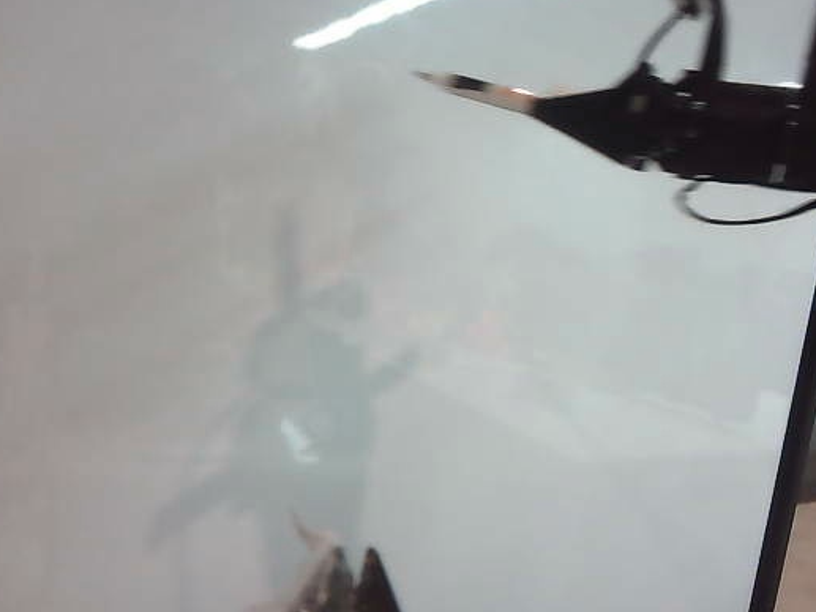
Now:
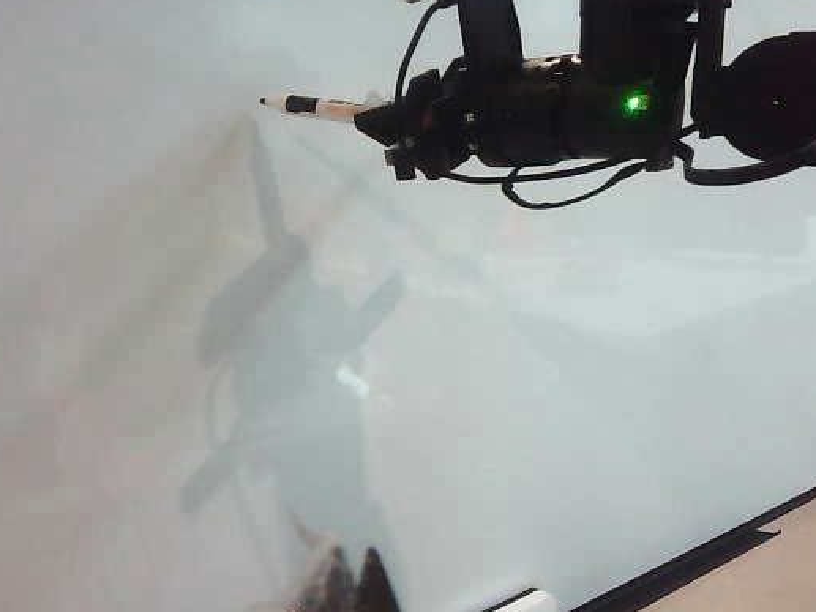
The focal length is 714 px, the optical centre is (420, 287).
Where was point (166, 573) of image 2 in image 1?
[82, 573]
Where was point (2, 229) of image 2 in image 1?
[35, 216]
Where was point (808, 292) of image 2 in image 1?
[739, 457]
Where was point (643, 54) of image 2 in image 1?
moved
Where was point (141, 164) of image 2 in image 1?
[174, 191]
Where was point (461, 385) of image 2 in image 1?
[404, 462]
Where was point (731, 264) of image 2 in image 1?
[674, 412]
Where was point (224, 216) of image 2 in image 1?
[233, 255]
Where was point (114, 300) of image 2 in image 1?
[113, 304]
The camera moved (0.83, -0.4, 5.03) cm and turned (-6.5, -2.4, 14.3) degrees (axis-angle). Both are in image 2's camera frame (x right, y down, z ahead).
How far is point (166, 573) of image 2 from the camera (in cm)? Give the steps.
Match in image 1: (82, 573)
Lens distortion: small
Corrected for the turn = (82, 573) rotated by (6.5, 2.4, -14.3) degrees = (197, 545)
Shift in x = 197 - 166 = 31 px
Pixels from centre = 197 - 420 = -223 px
Depth = (focal length × move right - pixels from centre × move ahead) / shift = (714 × 0.83 - (-223) × 5.03) / 31 = (592.62 - (-1121.69)) / 31 = 1714.31 / 31 = 55.3 cm
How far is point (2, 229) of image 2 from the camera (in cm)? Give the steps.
Match in image 1: (35, 216)
Lens distortion: small
Corrected for the turn = (35, 216) rotated by (6.5, 2.4, -14.3) degrees = (53, 230)
Shift in x = 53 - 2 = 51 px
Pixels from centre = 53 - 420 = -367 px
Depth = (focal length × move right - pixels from centre × move ahead) / shift = (714 × 0.83 - (-367) × 5.03) / 51 = (592.62 - (-1846.01)) / 51 = 2438.63 / 51 = 47.8 cm
